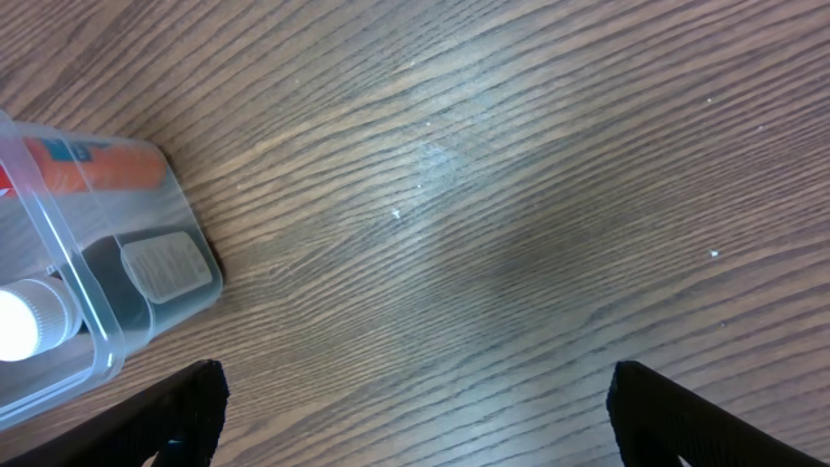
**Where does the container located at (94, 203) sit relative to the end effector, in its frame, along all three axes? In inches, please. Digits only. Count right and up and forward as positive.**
[-6.0, 0.0, 4.5]

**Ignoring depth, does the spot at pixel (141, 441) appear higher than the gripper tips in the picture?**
no

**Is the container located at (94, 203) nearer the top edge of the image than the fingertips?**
yes

